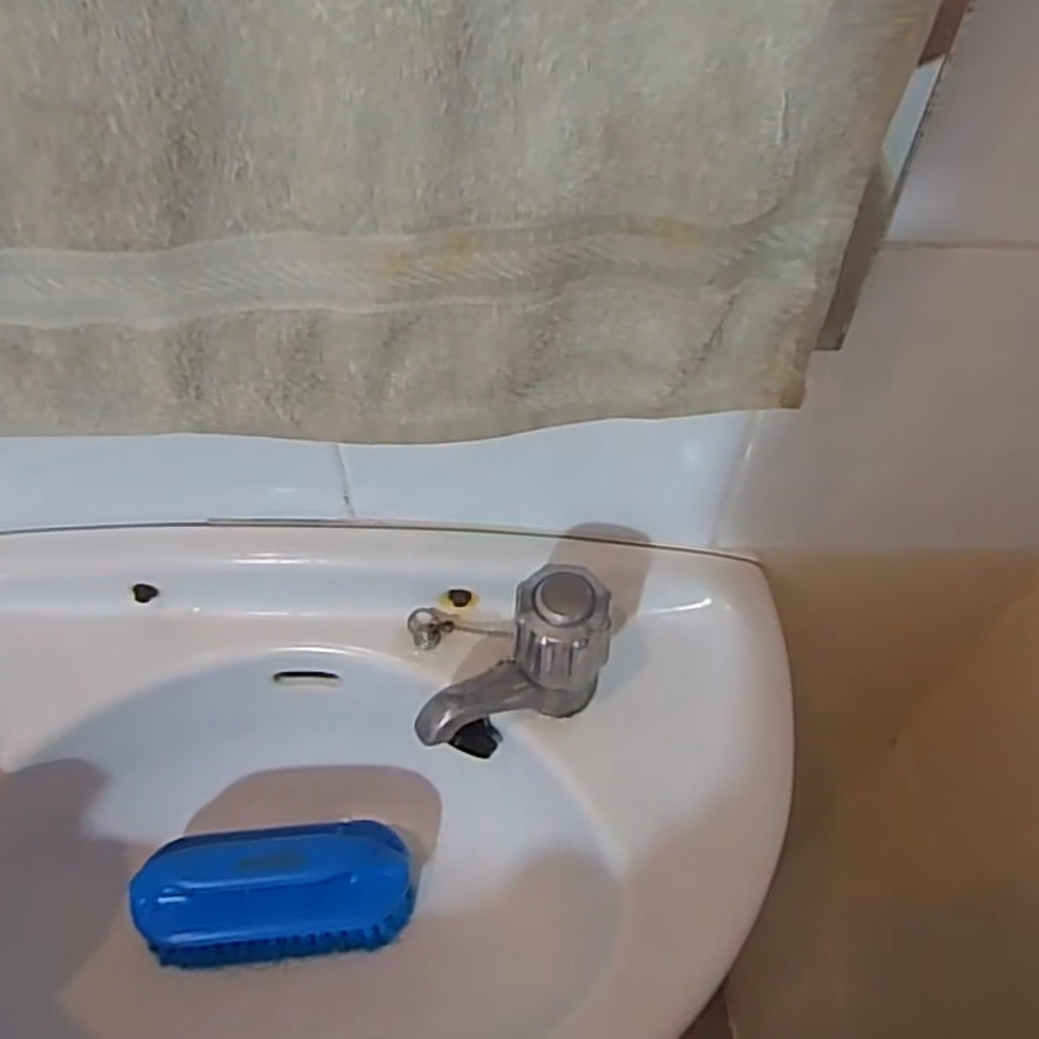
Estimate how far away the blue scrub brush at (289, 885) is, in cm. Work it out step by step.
Edge pixels: (129, 909), (413, 880)
Physical span across the view ≈ 15.9 cm
Apparent span = √((413 - 129)² + (909 - 880)²) = 285 px
Focal length ≈ 850 px
Depth = focal length × physical span / apparent span = 850 × 15.9 / 285 = 47.4 cm
